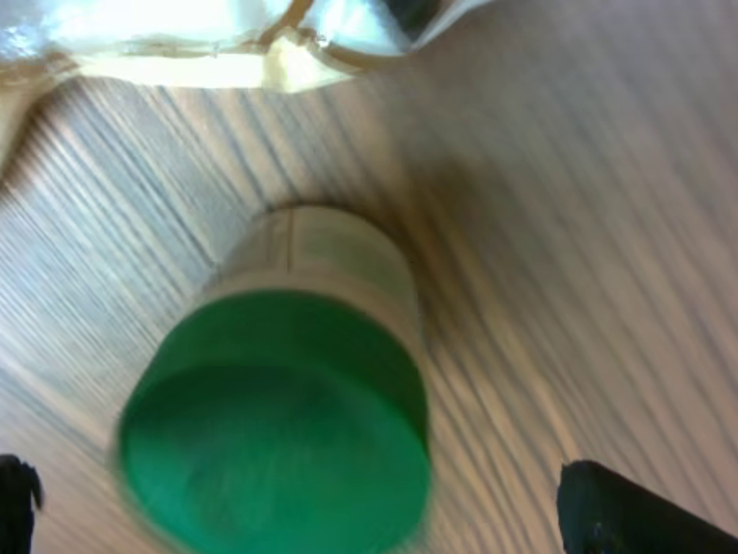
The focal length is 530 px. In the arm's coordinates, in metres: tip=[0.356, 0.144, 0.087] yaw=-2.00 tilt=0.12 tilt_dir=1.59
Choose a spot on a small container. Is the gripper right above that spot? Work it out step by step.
Small container: pixel (273, 433)
Spot straight below the gripper: (312, 456)
Gap right in the image ≈ -0.007 m
Gap up in the image ≈ 0.004 m
Image right, in the arm's axes = (cos(yaw), sin(yaw)) = (cos(-2.00), sin(-2.00)) = (-0.416, -0.909)
Image up, in the arm's axes = (-sin(yaw), cos(yaw)) = (0.909, -0.416)
Move = gap right × image right + gap up × image up = -0.007 × (-0.416, -0.909) + 0.004 × (0.909, -0.416) = (0.007, 0.005) m
Goal = tip + move = (0.356, 0.144) + (0.007, 0.005) = (0.363, 0.149) m
Length of the move = √(0.007² + 0.005²) = 0.009 m
Lined up (within 0.02 m)? 0.009 < 0.02, so yes
